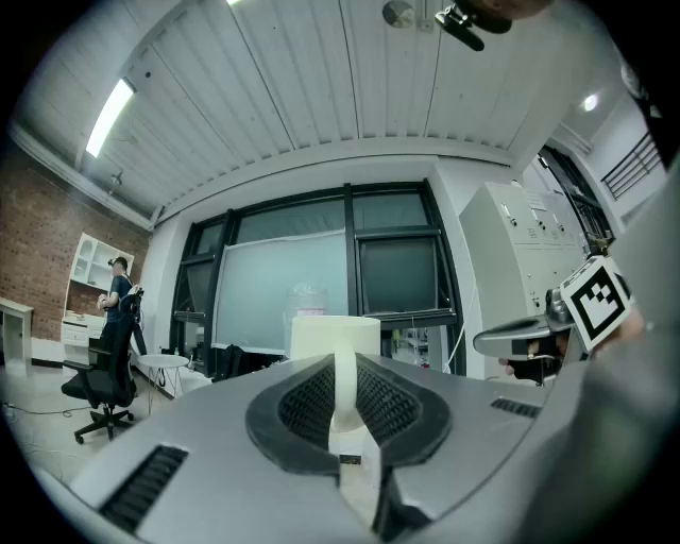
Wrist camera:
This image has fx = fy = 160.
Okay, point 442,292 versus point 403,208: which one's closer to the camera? point 442,292
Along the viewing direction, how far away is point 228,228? 1.91 metres
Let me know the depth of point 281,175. 1.60 metres
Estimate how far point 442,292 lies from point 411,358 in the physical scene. 0.83 metres
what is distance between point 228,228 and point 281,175 1.05 metres
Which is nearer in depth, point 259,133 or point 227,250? point 259,133
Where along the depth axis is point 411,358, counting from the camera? 1.61 metres
